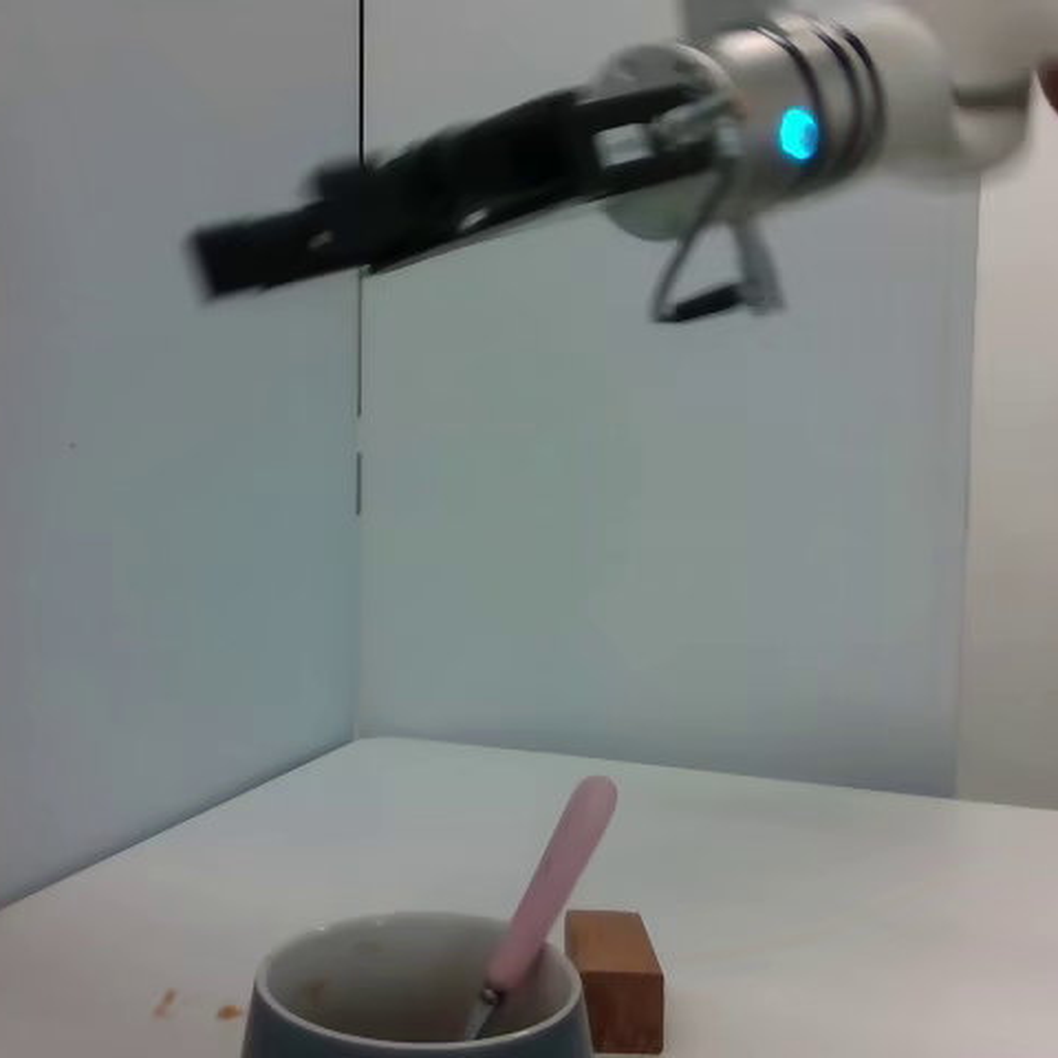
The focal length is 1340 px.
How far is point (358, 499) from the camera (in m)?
0.97
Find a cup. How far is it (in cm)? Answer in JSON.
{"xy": [382, 986], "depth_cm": 36.0}
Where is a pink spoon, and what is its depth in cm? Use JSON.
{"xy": [587, 814], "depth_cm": 35.0}
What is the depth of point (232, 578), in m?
0.81
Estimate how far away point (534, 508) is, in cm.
92.9
